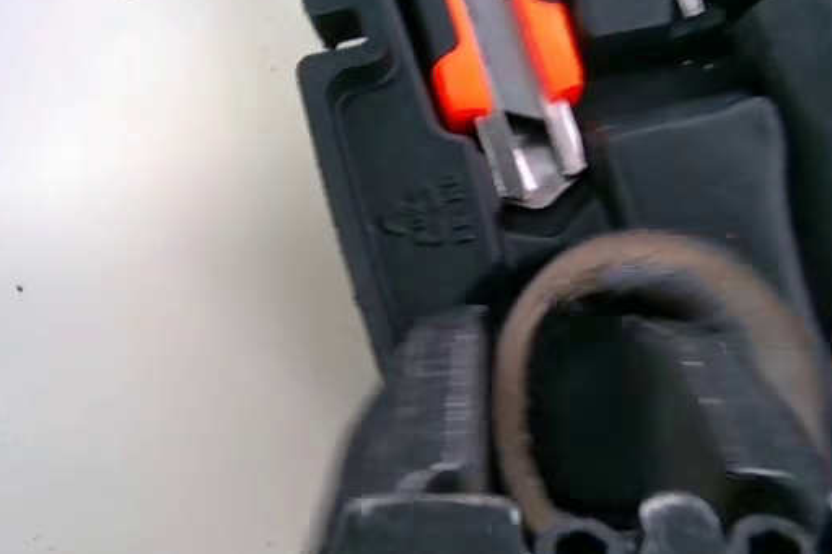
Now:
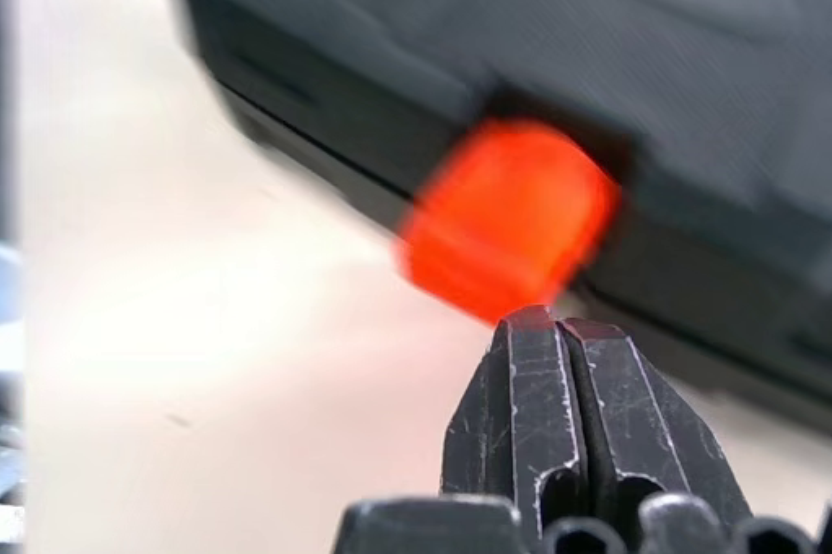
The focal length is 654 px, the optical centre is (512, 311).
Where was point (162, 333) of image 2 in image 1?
[29, 180]
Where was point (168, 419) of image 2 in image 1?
[37, 287]
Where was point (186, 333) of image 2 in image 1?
[58, 182]
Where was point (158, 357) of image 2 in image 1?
[26, 211]
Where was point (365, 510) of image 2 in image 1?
on the gripper
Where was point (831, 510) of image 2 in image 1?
on the gripper
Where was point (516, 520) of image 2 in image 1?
on the gripper
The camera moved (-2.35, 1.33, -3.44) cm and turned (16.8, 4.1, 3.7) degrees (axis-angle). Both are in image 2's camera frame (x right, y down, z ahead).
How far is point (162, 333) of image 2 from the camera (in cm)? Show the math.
Match in image 1: (29, 180)
Lens distortion: small
With the camera's turn undone = (29, 180) rotated by (-16.8, -4.1, -3.7) degrees = (-44, 406)
Disparity in x = -44 - 162 = -206 px
Pixels from centre = -44 - 512 = -556 px
Depth = (focal length × move right - pixels from centre × move ahead) / disparity = (654 × (-2.35) - (-556) × (-3.44)) / (-206) = (-1536.9 - 1912.64) / (-206) = -3449.54 / (-206) = 16.7 cm
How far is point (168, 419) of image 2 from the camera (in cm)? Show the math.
Match in image 1: (37, 287)
Lens distortion: small
With the camera's turn undone = (37, 287) rotated by (-16.8, -4.1, -3.7) degrees = (-55, 523)
Disparity in x = -55 - 168 = -223 px
Pixels from centre = -55 - 512 = -567 px
Depth = (focal length × move right - pixels from centre × move ahead) / disparity = (654 × (-2.35) - (-567) × (-3.44)) / (-223) = (-1536.9 - 1950.48) / (-223) = -3487.38 / (-223) = 15.6 cm
